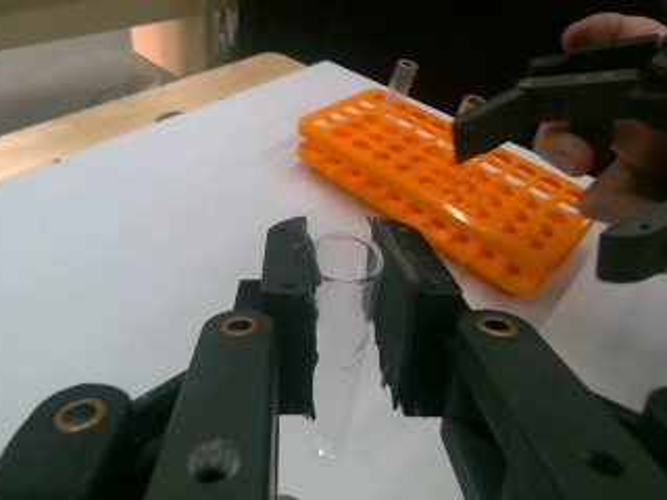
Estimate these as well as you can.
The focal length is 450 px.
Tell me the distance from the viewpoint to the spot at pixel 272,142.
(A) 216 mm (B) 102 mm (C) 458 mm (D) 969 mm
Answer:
C
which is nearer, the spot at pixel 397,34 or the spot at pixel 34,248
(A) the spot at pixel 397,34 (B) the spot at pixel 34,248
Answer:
B
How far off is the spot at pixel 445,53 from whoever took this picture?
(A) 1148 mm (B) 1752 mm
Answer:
A
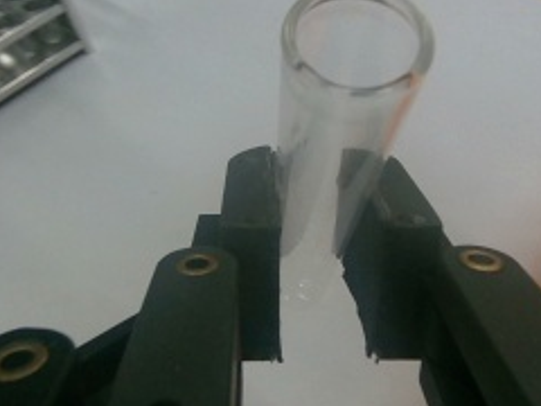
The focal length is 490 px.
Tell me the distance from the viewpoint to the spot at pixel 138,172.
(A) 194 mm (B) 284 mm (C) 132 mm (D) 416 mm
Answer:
B
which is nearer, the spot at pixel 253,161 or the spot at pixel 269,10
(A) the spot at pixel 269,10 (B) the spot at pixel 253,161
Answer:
B
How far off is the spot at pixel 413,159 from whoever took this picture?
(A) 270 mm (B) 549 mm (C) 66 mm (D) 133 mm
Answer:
A
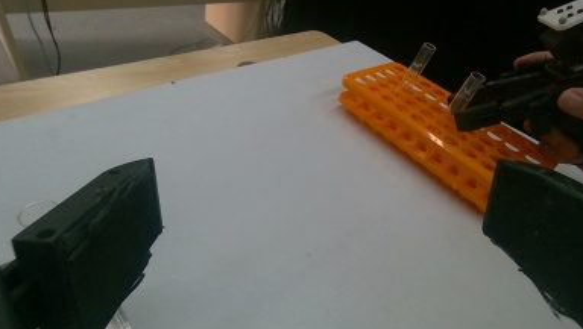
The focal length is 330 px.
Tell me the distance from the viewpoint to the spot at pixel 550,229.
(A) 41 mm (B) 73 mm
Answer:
B
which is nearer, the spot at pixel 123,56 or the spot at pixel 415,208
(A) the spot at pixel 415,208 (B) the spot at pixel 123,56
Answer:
A
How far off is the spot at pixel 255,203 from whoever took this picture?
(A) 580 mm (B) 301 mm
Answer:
B
